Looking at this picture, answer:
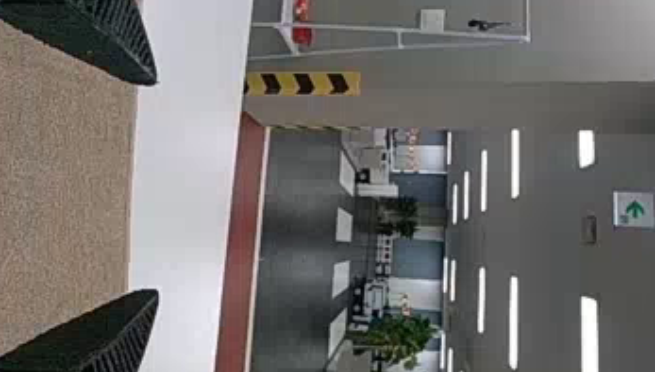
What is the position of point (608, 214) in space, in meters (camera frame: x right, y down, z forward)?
(2.308, 0.233, 3.382)

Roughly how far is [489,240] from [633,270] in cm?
501.5

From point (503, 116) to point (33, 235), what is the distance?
2.586m

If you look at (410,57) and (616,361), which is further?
(616,361)

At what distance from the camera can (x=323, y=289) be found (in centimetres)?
583.7

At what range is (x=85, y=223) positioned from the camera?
1.069 feet

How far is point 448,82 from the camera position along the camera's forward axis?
2083 mm

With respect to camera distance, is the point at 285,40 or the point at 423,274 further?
the point at 423,274

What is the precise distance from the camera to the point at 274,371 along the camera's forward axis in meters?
3.712

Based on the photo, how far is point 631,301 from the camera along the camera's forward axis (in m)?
2.996

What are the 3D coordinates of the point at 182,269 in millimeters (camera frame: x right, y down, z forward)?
(-172, 98, 480)

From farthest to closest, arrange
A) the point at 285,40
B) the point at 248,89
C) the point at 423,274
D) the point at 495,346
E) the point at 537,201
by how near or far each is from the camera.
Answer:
the point at 423,274
the point at 495,346
the point at 537,201
the point at 248,89
the point at 285,40

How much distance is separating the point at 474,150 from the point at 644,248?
7.039 m

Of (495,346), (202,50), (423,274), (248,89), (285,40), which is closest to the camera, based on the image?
(202,50)

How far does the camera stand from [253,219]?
303.4 centimetres

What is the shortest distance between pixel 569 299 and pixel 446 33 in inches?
136.98

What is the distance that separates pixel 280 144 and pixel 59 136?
3332mm

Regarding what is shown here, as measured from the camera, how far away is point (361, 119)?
8.990 feet

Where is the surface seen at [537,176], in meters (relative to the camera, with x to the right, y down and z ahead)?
(2.683, -0.121, 5.278)

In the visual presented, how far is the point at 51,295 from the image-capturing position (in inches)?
11.69

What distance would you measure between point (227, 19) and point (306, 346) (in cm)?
491.6

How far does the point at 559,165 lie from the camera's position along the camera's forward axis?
4.549m

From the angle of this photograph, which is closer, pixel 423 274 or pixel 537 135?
pixel 537 135
